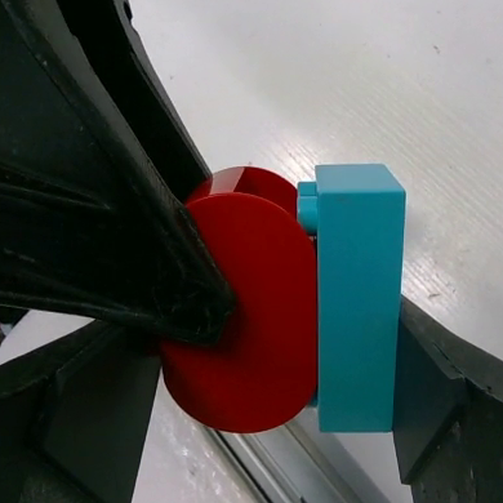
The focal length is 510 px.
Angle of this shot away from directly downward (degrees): 25
